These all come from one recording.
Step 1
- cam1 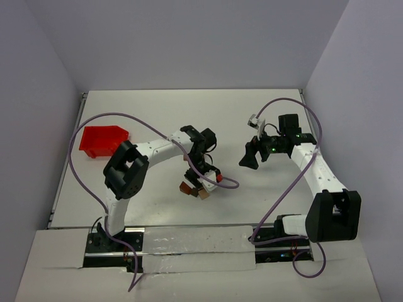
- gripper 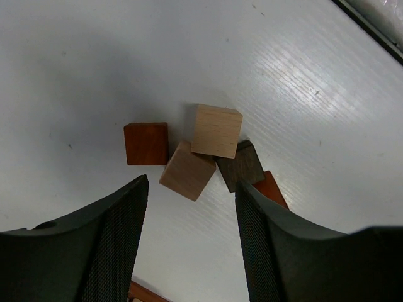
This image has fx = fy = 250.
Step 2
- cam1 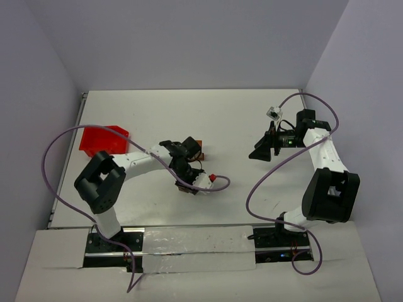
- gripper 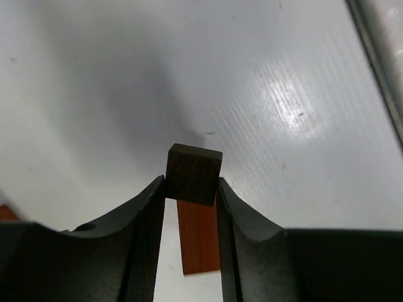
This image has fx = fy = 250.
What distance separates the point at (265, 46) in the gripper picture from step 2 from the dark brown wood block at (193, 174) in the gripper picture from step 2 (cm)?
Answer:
9.1
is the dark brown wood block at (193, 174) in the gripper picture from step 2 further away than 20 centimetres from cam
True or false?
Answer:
False.
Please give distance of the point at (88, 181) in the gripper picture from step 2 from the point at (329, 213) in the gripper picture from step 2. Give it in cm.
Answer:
18.6
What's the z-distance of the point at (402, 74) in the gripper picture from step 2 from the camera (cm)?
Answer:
15.3
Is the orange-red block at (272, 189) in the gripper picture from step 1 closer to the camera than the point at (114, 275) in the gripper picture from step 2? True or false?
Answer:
False.
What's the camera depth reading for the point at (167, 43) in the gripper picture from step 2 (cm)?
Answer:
15.4
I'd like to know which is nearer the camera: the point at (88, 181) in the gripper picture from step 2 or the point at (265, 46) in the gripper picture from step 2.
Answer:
point at (265, 46) in the gripper picture from step 2
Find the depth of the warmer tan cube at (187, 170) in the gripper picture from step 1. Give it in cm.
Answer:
16.8
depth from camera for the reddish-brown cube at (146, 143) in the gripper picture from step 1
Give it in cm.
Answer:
17.7
